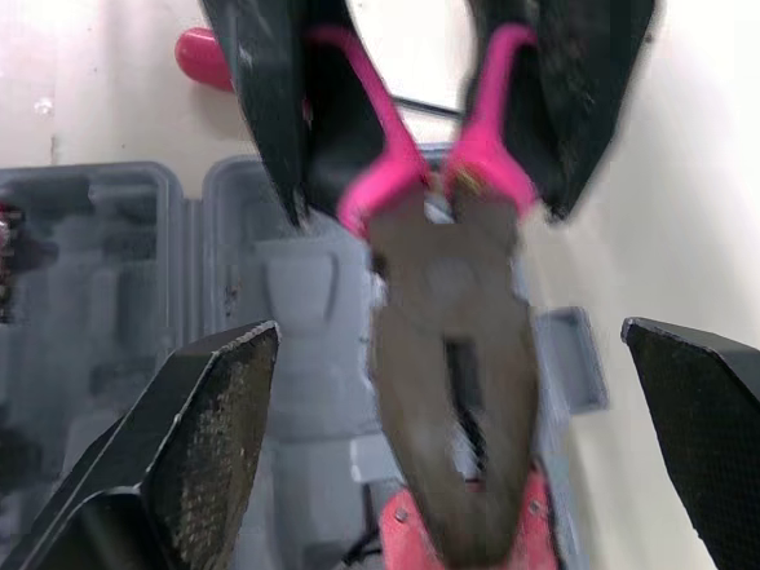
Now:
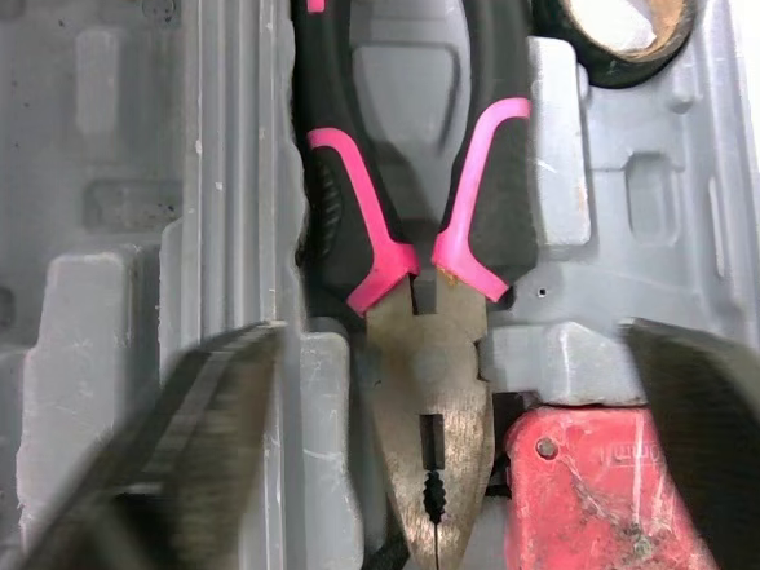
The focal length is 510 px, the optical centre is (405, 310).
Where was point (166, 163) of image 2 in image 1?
[146, 348]
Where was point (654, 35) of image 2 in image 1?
hidden
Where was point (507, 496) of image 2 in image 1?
[386, 556]
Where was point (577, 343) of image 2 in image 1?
hidden
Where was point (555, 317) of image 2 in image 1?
hidden
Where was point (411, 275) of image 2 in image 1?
moved
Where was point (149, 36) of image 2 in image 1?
[136, 269]
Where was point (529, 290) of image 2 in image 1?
hidden
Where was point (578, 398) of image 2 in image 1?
hidden
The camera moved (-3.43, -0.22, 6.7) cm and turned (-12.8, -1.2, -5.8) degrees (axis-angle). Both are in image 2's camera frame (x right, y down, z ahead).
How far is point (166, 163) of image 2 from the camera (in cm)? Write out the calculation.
Match in image 1: (146, 348)
Lens distortion: small
Without the rotation = (146, 348) rotated by (12.8, 1.2, 5.8) degrees = (159, 208)
Disparity in y = 208 − 163 = 45 px
Pixels from centre = 208 − 310 = -102 px
Depth = (focal length × move down − pixels from centre × move ahead) / disparity = (510 × (-0.22) − (-102) × 6.7) / 45 = (-112.2 − (-683.4)) / 45 = 571.2 / 45 = 12.7 cm
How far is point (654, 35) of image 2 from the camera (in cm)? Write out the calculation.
Match in image 1: hidden, so can't triangulate
Estimated depth ≈ 13.6 cm
